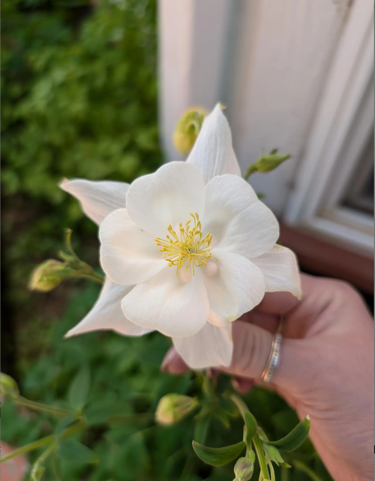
**Question:** Okay, and how long is the silver ring in centimeters?
**Answer:** about 2.3 centimetres

**Question:** How wide is the white flower petal at <169, 303>, for grasping purposes in centimeters?
**Answer:** about 2.4 centimetres

**Question:** More than 3.1 centimetres wide: is that true of the white columbine flower? Write 1 for yes and 0 for no.
**Answer:** 1

**Question:** closest to cam between the white columbine flower and the flower bud on stem at <61, 269>?
**Answer:** the white columbine flower

